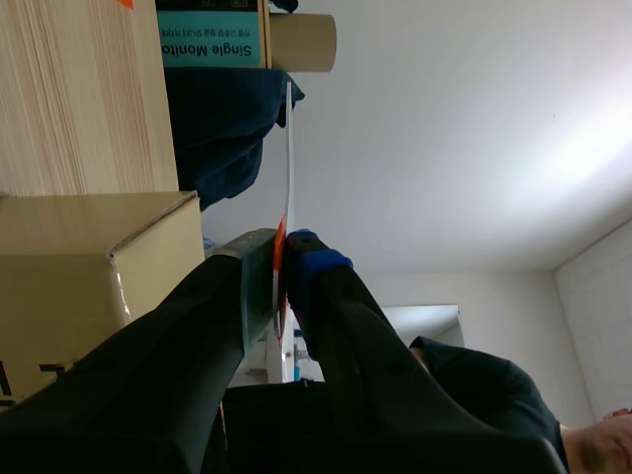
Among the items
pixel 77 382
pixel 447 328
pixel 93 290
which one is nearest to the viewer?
pixel 77 382

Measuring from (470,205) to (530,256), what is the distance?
0.755 metres

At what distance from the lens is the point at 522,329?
2.368 m

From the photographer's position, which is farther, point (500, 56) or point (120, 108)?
point (500, 56)

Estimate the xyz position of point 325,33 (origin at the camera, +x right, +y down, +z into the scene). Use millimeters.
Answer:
(13, -282, 540)

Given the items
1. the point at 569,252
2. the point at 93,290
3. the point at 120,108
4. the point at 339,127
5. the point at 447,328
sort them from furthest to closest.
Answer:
the point at 447,328
the point at 569,252
the point at 339,127
the point at 120,108
the point at 93,290

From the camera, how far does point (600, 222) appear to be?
1892 millimetres

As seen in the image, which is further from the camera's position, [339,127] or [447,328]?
[447,328]

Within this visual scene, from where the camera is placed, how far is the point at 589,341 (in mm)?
2150

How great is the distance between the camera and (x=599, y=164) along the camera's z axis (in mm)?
1493

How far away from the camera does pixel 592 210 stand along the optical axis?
1798 mm

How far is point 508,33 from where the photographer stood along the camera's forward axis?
3.370ft

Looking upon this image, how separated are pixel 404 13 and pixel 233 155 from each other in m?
0.692

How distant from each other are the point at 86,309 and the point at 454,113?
1339 mm

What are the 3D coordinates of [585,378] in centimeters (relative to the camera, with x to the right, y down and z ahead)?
(152.7, 80.5, 219.2)

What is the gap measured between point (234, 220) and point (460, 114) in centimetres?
113.3

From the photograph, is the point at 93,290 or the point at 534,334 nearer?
the point at 93,290

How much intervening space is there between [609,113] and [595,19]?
39.5 centimetres

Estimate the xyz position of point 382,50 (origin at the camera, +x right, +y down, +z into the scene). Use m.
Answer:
(0.185, -0.517, 1.079)

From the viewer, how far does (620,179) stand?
1575 mm

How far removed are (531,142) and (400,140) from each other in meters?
0.477

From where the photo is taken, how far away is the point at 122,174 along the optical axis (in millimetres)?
340

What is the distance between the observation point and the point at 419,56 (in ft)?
3.589
